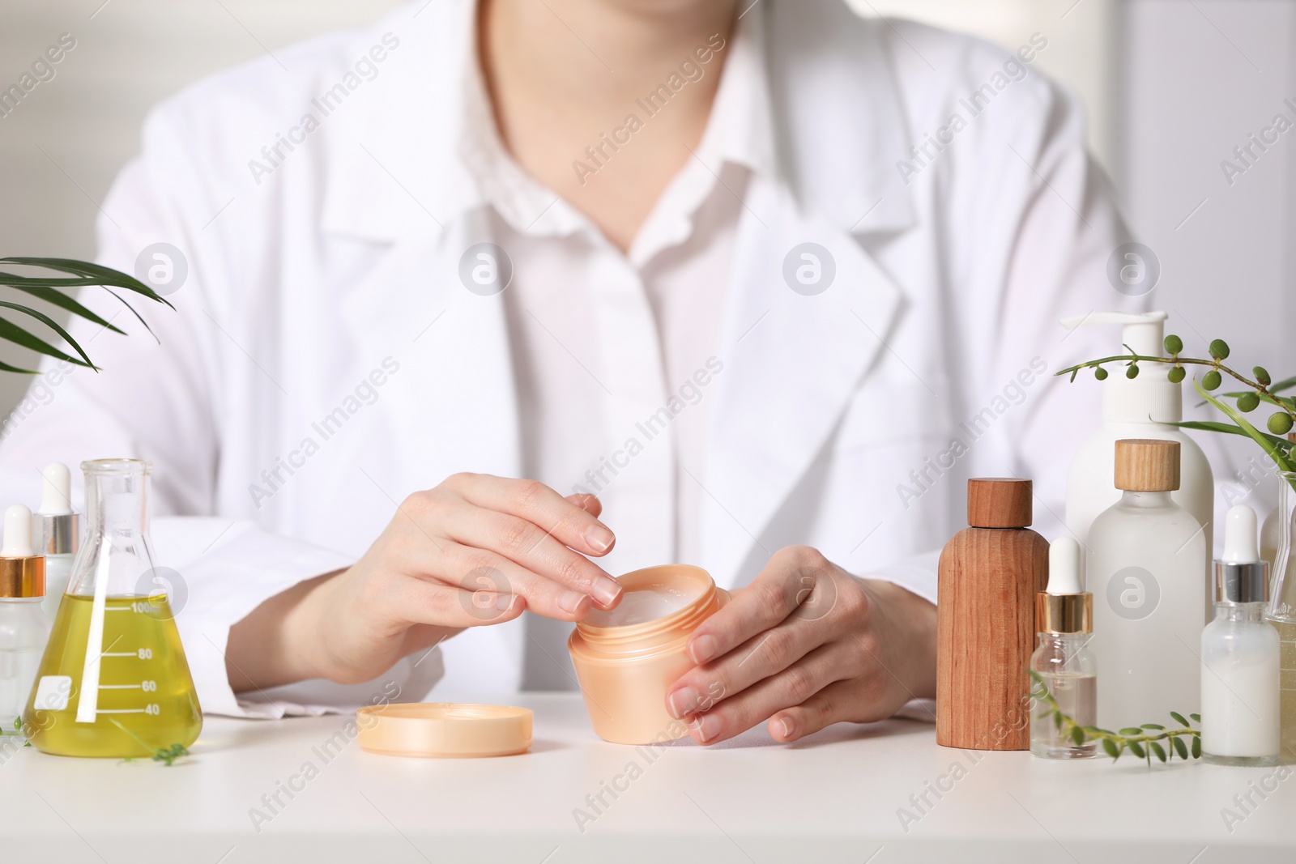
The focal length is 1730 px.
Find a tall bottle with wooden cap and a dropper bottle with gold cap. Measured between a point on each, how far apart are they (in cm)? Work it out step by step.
Tall bottle with wooden cap: at (1146, 592), depth ≈ 63.4 cm
Dropper bottle with gold cap: at (1064, 654), depth ≈ 61.9 cm
Gap in the image plane ≈ 3.9 cm
Depth gap = 63.4 - 61.9 = 1.5 cm
Straight-line distance = √(gap in the image plane² + depth gap²) = √(3.9² + 1.5²) = 4.2 cm
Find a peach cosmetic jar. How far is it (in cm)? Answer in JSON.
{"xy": [641, 652], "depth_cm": 62.7}
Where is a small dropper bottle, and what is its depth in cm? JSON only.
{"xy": [1241, 654], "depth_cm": 60.2}
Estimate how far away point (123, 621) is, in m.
0.616
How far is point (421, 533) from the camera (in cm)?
67.8
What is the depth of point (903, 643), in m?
0.707
